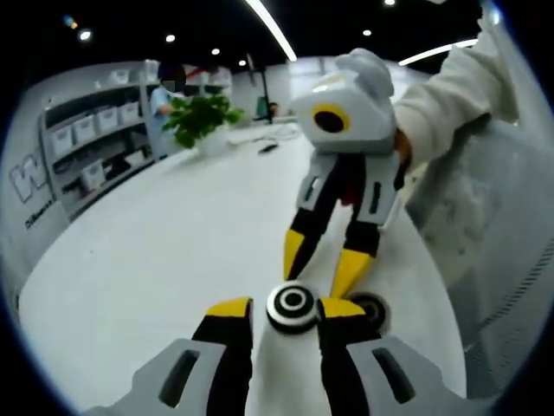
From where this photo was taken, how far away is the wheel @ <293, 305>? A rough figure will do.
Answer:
126 mm
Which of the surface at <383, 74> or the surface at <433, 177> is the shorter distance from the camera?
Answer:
the surface at <383, 74>
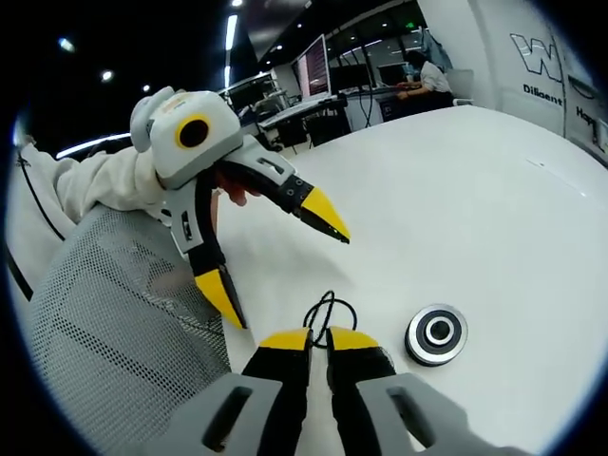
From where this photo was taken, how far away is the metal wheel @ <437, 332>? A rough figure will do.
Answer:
95 mm
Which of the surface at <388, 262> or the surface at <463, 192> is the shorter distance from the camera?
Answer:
the surface at <388, 262>
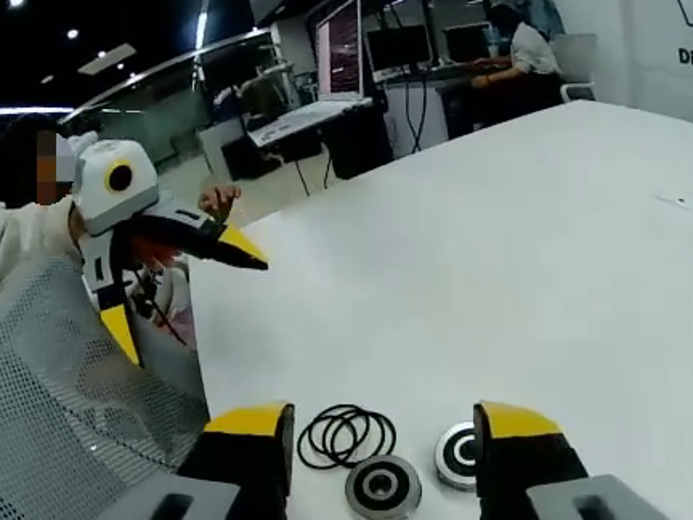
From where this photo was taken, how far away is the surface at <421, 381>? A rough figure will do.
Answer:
230 mm
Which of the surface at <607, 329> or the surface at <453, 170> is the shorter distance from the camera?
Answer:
the surface at <607, 329>
